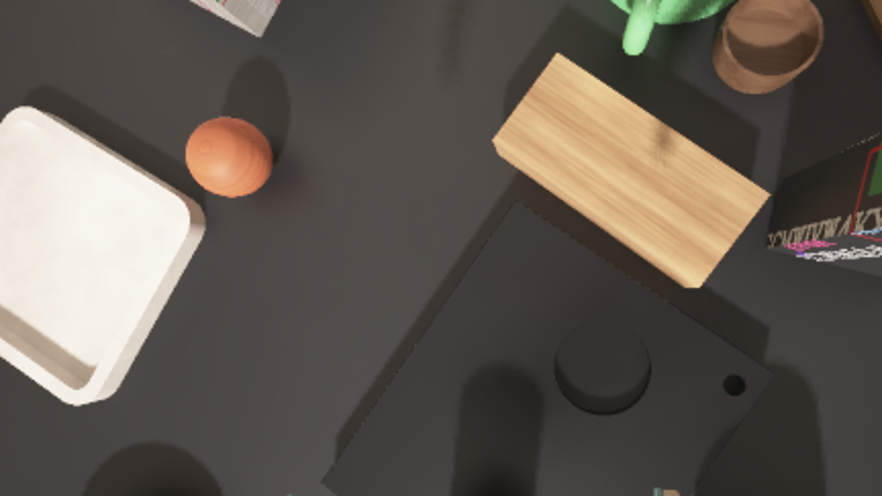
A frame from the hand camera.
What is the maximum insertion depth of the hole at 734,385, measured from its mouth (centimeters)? 1.0
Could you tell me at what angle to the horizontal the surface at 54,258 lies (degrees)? 0
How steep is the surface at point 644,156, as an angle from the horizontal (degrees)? 0
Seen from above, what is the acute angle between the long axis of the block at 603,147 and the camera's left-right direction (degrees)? 37
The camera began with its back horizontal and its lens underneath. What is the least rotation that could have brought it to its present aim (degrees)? 14
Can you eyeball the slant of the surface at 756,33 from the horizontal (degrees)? 0
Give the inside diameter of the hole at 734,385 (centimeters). 1.0
